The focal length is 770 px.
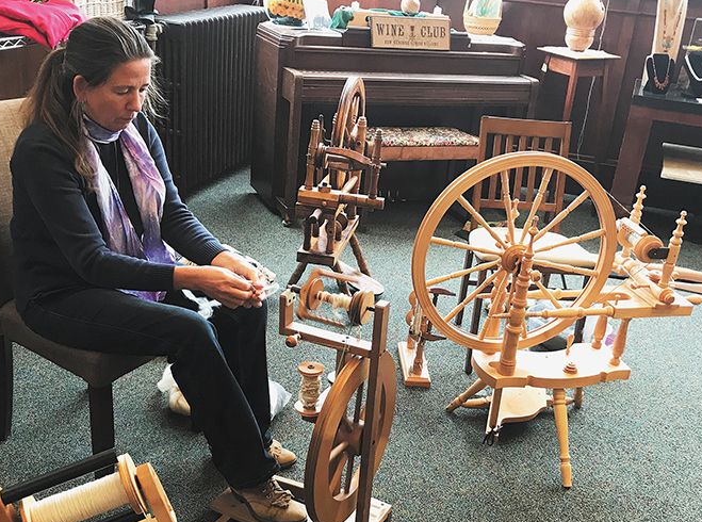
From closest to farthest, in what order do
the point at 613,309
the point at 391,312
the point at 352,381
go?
the point at 352,381 < the point at 613,309 < the point at 391,312

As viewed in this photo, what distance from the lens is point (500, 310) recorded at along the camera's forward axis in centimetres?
206

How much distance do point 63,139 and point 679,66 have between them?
362 cm

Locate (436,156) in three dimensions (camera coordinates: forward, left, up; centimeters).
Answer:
(370, -41, 50)

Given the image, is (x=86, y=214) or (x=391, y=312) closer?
(x=86, y=214)

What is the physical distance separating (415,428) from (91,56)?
4.28 feet

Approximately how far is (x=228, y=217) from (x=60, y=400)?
1627 millimetres

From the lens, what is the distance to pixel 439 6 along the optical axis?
446 cm

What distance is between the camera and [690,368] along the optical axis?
266 centimetres

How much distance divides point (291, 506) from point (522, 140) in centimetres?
153

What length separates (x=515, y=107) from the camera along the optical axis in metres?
3.96

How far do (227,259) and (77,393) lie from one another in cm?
74

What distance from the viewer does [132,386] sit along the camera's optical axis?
7.51ft

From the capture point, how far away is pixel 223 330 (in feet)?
5.86

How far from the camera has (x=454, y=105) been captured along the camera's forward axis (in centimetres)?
379

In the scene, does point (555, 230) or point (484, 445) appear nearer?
point (484, 445)

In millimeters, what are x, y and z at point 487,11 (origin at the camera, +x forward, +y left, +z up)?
(4075, -717, 1313)

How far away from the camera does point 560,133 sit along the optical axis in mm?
2652

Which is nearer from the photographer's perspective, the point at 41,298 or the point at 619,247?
the point at 41,298

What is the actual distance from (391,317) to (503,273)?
878 millimetres

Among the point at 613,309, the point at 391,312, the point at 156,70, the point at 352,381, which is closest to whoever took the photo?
the point at 352,381

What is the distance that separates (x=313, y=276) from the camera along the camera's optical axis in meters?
1.53

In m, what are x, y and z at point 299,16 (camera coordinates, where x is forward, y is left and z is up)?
(3.67, 0.24, 1.15)
